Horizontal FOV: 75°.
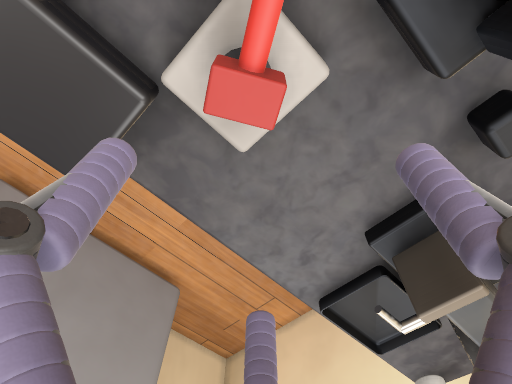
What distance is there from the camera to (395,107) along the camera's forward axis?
1.264 ft

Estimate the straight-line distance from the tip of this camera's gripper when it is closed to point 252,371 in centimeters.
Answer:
6.0

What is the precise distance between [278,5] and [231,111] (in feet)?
0.270

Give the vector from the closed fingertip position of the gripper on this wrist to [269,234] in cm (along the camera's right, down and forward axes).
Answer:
(1.7, 5.1, 36.4)

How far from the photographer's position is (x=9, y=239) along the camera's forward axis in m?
0.064

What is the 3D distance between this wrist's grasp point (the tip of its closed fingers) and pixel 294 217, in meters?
0.351

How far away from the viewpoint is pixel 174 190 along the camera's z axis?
45.3cm

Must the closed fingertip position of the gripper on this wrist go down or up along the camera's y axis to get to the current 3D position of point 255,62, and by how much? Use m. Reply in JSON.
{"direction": "up", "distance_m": 0.111}

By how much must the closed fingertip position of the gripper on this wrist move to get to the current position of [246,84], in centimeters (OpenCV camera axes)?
(-1.0, -9.4, 12.5)

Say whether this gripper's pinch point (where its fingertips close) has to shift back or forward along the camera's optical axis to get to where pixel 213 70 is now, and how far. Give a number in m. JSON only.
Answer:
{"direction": "forward", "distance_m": 0.120}

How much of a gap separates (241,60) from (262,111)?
0.042 meters

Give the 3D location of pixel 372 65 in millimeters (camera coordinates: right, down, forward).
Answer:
(126, -136, 360)

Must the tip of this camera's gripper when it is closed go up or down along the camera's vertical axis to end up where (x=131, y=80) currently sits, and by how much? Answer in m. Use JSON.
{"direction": "up", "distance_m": 0.122}

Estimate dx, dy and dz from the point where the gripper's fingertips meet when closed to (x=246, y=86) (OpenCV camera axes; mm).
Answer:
(-10, -93, 126)

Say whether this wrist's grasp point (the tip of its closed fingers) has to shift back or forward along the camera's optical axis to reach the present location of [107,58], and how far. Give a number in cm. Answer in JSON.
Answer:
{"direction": "forward", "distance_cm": 19.2}

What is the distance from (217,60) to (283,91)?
57mm

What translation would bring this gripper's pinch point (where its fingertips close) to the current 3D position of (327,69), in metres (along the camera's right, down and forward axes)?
(0.067, -0.132, 0.198)

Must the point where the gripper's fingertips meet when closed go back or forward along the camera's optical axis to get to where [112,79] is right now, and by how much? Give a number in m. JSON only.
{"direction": "forward", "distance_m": 0.194}

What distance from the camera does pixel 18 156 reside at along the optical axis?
4.157 ft

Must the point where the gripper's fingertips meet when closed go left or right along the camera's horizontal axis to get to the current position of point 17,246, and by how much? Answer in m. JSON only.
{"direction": "left", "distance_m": 0.048}
